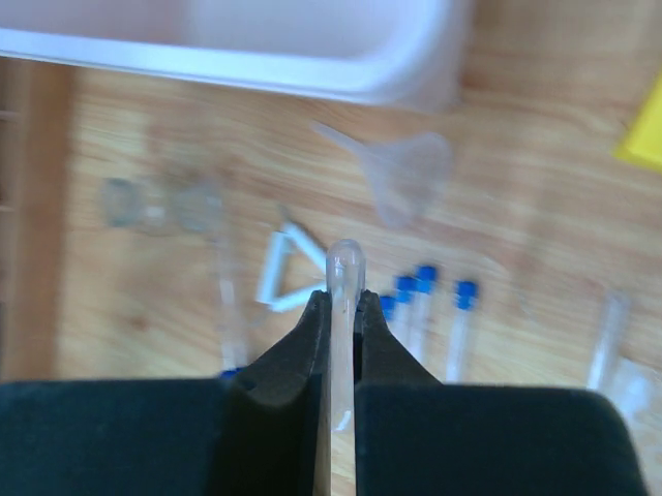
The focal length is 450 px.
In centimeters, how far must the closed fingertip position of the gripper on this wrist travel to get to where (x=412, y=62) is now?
8.6

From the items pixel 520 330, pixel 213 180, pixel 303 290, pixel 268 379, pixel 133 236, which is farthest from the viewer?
pixel 133 236

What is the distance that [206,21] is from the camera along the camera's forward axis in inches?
14.60

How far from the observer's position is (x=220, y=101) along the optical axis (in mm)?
370

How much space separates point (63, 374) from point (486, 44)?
1.610 ft

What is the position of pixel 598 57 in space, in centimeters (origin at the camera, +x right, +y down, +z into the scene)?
(15.7, -11.3, 24.7)

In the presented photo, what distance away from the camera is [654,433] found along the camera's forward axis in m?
0.240

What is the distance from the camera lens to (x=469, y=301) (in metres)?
0.279

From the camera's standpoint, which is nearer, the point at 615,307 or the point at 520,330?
the point at 615,307

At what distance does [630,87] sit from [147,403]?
0.297m

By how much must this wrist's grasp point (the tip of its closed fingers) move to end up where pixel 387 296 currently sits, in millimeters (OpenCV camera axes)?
(34, 15, 163)

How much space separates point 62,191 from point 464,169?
0.385m

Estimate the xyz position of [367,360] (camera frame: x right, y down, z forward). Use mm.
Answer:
(7, 22, 87)

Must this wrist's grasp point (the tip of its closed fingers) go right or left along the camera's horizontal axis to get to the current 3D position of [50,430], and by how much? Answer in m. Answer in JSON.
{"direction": "left", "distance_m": 0.027}

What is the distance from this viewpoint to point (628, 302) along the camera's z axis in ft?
0.806

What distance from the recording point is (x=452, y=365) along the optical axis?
0.293 metres

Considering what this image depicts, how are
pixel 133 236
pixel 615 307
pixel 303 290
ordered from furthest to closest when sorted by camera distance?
1. pixel 133 236
2. pixel 303 290
3. pixel 615 307

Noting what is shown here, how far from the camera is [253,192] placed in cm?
35.9

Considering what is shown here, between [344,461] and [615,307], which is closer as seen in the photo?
[344,461]

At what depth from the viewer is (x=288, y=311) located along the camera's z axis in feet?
1.142

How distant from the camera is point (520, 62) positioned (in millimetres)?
267

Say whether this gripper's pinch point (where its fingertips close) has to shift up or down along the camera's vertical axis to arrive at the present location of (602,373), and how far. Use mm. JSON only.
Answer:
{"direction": "down", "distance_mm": 56}

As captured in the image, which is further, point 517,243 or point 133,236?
point 133,236

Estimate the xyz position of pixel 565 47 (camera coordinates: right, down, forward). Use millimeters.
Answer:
(141, -121, 255)

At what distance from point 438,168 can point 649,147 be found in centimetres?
12.1

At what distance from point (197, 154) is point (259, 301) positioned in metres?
0.135

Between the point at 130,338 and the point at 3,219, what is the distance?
0.202 metres
